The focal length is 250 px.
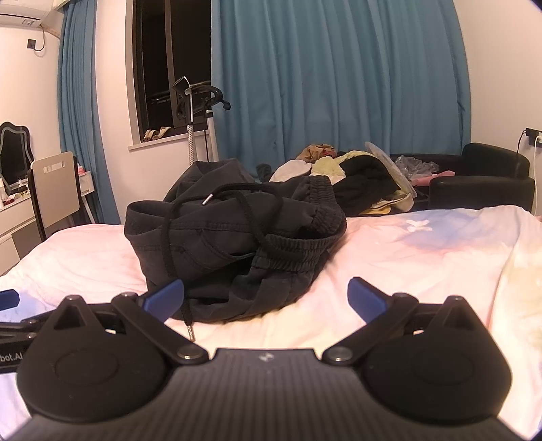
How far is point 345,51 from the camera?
1235 millimetres

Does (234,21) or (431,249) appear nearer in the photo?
(431,249)

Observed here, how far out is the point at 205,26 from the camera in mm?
1340

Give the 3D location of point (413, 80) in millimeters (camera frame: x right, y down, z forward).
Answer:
(933, -892, 1244)

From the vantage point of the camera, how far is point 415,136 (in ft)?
4.541

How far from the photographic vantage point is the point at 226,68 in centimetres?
129.0

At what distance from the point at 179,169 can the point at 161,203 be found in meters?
1.367

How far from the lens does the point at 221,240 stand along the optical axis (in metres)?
0.339

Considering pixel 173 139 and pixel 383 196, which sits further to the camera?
pixel 173 139

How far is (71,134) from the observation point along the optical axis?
1458 mm

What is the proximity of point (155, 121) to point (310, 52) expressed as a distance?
119.4 centimetres

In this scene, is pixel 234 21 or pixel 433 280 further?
pixel 234 21

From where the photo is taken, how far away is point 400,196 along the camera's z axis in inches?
42.15

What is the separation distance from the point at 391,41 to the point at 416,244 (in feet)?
4.805

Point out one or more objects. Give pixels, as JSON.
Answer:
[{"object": "black sofa", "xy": [488, 176]}]

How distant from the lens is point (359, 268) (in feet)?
1.261

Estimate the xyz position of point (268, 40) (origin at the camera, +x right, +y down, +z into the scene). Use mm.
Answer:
(3, -1062, 1228)

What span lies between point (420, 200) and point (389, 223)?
71.6 centimetres
